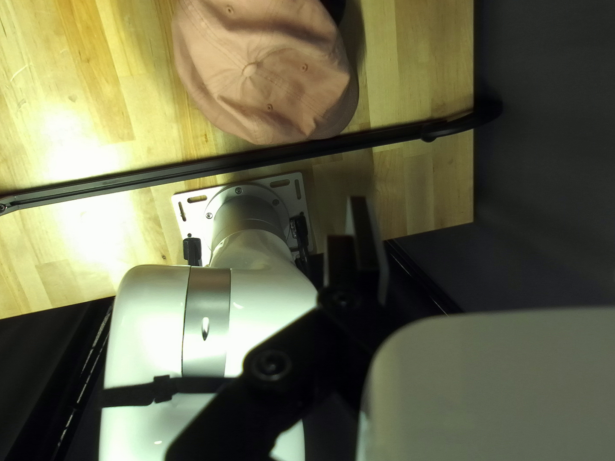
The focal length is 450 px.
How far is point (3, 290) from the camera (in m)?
0.655
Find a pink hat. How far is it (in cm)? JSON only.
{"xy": [266, 64], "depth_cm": 45.8}
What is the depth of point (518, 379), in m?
0.066
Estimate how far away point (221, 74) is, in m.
0.449
